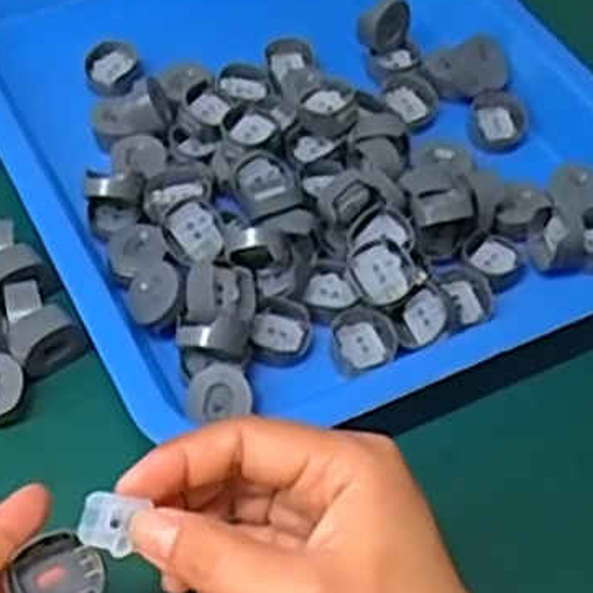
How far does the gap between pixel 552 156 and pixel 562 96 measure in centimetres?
2.8

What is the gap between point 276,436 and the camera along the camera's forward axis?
0.298 metres

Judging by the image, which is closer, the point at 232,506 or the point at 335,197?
the point at 232,506

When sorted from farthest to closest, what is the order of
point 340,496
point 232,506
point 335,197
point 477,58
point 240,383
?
1. point 477,58
2. point 335,197
3. point 240,383
4. point 232,506
5. point 340,496

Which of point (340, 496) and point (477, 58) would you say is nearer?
point (340, 496)

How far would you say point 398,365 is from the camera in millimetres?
411

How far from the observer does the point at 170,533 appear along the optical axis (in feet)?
0.941

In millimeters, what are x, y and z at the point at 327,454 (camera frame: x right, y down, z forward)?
(9, 45, 295)

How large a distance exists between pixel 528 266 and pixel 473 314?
41 mm

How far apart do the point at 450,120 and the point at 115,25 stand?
0.599 ft

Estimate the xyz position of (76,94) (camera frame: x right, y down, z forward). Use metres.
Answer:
(-0.110, -0.101, 0.520)

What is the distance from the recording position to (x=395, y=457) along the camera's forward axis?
296mm

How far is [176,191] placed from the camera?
448 mm

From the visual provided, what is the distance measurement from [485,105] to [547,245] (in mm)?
90

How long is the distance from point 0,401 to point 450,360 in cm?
17.6

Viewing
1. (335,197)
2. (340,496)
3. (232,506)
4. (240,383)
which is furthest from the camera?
(335,197)

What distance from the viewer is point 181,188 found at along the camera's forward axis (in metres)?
0.449

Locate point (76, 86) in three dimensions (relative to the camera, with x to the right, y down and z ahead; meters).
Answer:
(-0.111, -0.105, 0.522)

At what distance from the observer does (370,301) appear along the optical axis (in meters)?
0.419

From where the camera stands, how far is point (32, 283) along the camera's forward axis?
1.352ft

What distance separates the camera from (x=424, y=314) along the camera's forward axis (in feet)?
1.372

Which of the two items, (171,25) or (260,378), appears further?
(171,25)

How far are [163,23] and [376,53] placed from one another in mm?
118
